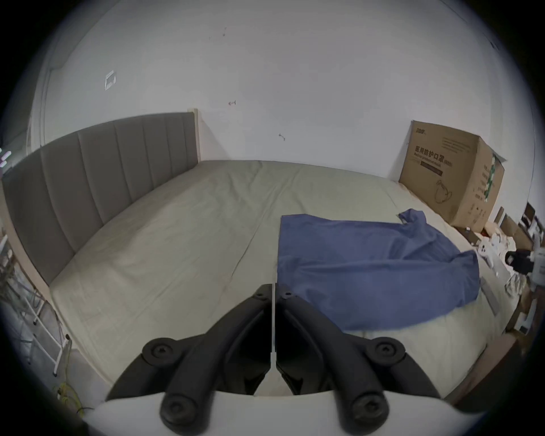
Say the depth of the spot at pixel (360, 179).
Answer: 82.7 cm.
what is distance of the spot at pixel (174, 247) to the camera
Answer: 32.3 cm.
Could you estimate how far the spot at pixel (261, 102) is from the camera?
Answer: 83.6 cm.
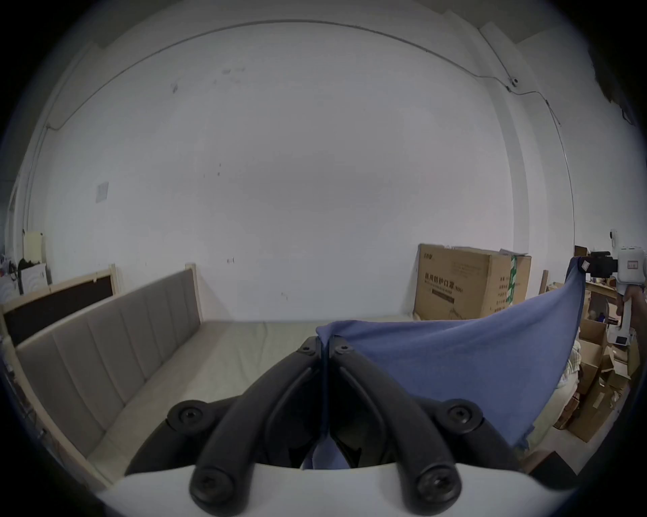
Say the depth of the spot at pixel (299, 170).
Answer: 107.9 cm.
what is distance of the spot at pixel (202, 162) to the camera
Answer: 97.6 cm.
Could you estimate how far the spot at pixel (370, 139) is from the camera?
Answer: 110.3 cm.
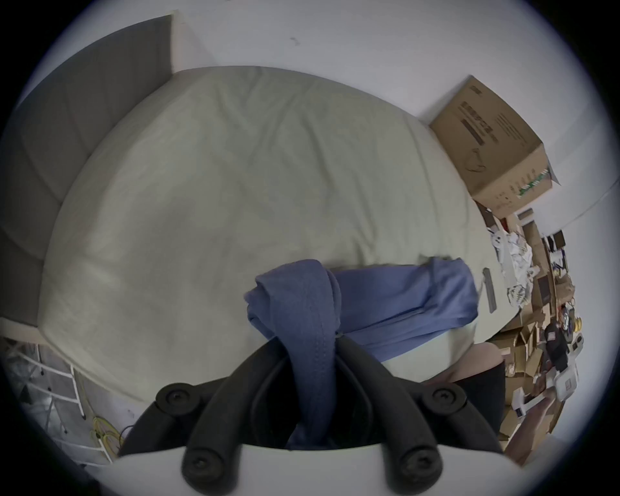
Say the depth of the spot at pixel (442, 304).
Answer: 29.8 cm.
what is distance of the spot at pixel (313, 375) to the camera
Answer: 7.4 cm.
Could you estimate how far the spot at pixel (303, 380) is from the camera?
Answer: 7.4 cm.
